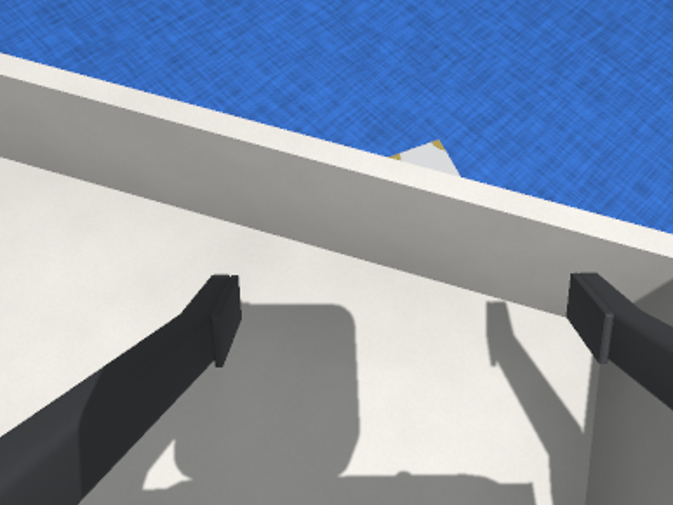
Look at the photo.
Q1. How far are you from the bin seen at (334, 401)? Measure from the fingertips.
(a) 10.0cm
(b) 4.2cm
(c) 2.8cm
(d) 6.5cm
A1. d

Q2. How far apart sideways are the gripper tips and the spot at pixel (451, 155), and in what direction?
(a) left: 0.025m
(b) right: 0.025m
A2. b

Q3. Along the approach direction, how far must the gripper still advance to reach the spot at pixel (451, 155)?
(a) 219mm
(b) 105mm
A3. b

